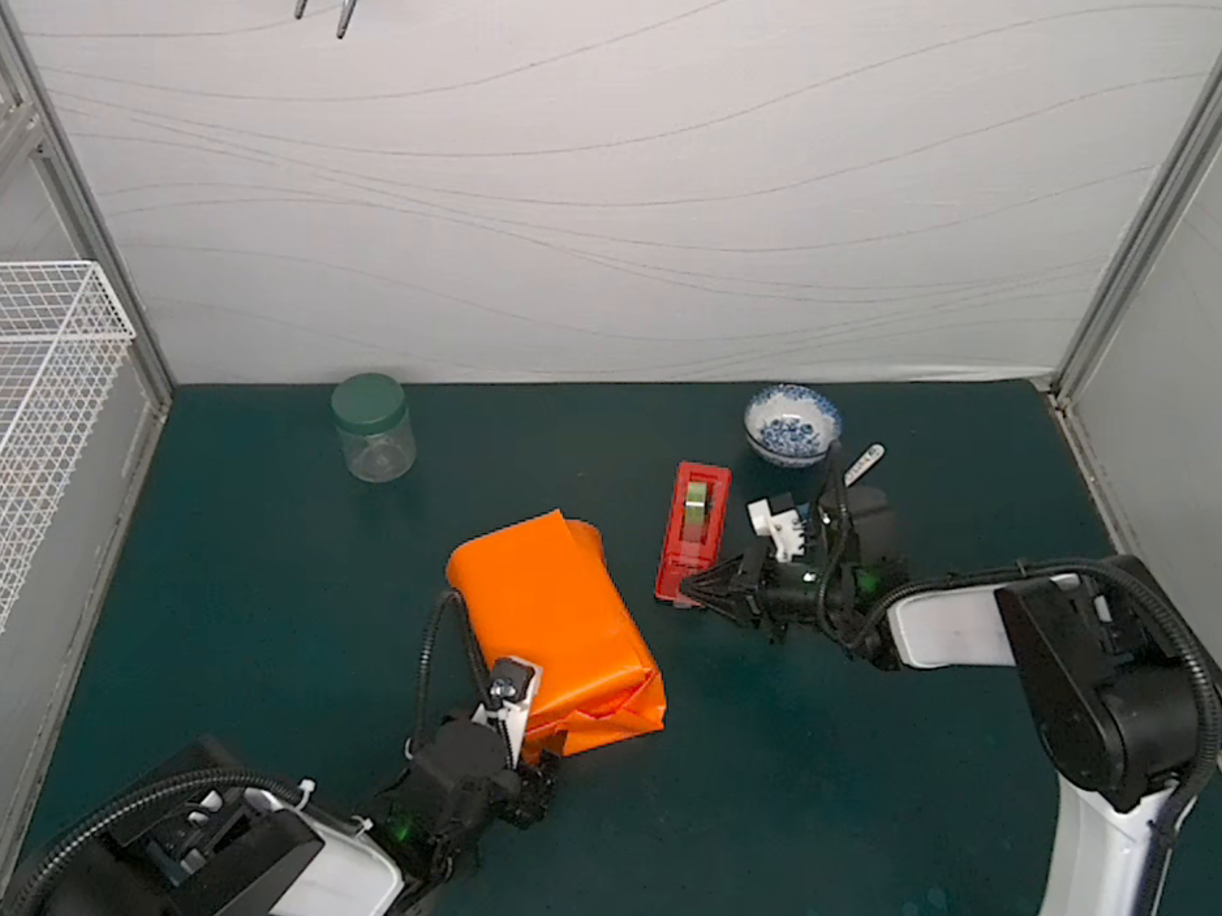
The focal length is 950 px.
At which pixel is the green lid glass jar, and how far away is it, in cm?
(371, 411), 107.7 cm
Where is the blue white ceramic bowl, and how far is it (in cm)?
(787, 426), 118.3 cm
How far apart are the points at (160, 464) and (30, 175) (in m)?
0.36
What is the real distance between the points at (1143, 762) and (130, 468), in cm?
112.2
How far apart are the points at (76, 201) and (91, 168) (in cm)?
3.9
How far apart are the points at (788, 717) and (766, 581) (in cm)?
16.0
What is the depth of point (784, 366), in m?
1.27
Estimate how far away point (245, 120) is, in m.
0.99
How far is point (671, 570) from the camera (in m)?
0.99
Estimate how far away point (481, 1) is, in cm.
89.7
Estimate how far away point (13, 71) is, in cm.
91.7
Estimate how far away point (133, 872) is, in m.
0.47
